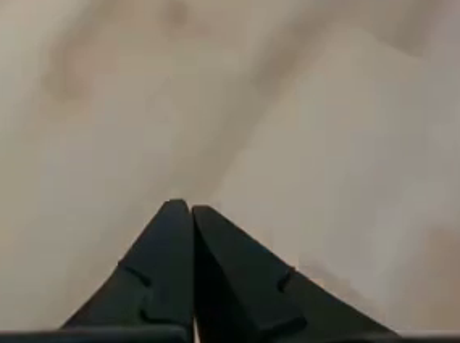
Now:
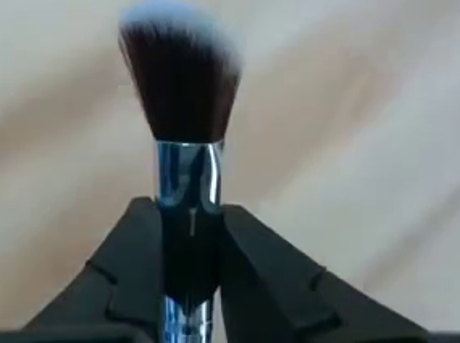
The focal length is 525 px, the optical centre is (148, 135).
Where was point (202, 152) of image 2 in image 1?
moved
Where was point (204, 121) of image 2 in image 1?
moved
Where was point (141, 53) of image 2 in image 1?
moved
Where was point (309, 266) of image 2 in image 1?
on the gripper
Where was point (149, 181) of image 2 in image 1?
out of view
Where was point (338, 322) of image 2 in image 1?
on the gripper
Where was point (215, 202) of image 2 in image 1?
moved
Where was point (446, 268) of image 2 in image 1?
out of view
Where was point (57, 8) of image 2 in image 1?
out of view
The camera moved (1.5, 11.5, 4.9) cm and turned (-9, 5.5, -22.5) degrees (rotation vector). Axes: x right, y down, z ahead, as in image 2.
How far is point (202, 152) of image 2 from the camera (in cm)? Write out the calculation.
In image 1: it moved, so can't triangulate
Depth ~ 9.4 cm
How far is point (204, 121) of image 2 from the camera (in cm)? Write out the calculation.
In image 1: it moved, so can't triangulate
Depth ~ 9.3 cm
